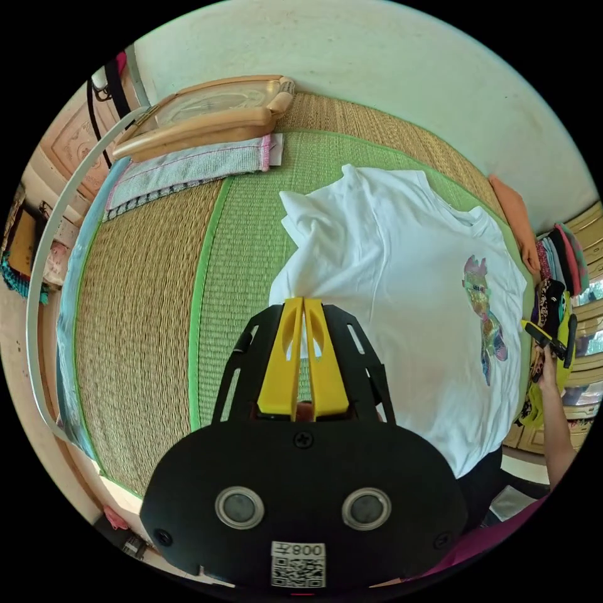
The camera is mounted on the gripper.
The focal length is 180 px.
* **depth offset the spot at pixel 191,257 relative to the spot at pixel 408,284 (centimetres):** -3.1
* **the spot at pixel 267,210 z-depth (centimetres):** 22.3
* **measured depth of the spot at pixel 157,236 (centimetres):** 19.7
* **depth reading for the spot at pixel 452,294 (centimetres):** 24.8
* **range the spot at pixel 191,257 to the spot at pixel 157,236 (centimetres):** 8.1
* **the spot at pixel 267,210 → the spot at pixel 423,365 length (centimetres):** 32.0
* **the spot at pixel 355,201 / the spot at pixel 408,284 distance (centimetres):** 14.9
